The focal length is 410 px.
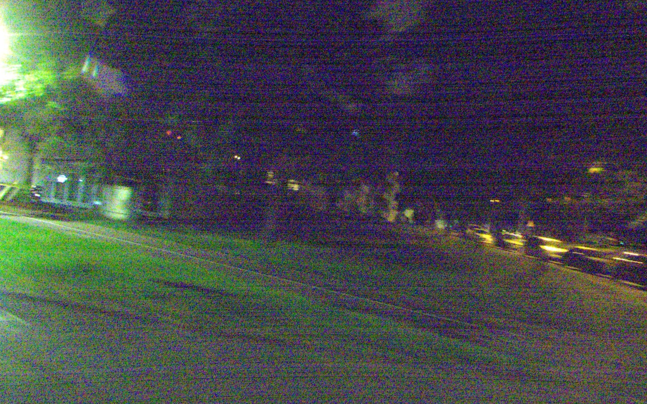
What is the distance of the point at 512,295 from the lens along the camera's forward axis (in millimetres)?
10378

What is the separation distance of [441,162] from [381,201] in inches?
2217

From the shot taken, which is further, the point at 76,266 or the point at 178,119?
the point at 178,119

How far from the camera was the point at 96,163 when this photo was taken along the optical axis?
22311mm

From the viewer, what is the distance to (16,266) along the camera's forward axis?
6.50 meters

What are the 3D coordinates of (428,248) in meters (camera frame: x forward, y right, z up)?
(23.90, 6.18, -2.60)

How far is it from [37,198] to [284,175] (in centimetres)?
2157

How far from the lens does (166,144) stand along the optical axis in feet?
91.5

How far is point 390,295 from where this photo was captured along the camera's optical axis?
933cm

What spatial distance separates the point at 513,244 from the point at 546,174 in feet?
84.2

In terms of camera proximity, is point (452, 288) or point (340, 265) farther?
point (340, 265)

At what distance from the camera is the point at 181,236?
49.8 feet

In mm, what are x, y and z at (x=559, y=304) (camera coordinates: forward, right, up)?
(9585, 5665, -2366)

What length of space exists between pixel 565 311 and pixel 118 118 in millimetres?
21259

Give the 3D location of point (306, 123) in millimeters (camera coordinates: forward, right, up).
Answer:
(13517, -534, 2462)

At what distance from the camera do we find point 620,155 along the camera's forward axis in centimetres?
1552

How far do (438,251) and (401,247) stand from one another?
78.2 inches

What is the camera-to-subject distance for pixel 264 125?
1517 centimetres

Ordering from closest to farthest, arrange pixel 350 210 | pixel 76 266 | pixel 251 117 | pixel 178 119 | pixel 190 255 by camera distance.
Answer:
pixel 76 266
pixel 190 255
pixel 251 117
pixel 178 119
pixel 350 210

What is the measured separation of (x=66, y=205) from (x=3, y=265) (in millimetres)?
24853

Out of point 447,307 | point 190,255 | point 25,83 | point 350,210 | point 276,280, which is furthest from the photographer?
point 350,210

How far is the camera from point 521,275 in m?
14.7
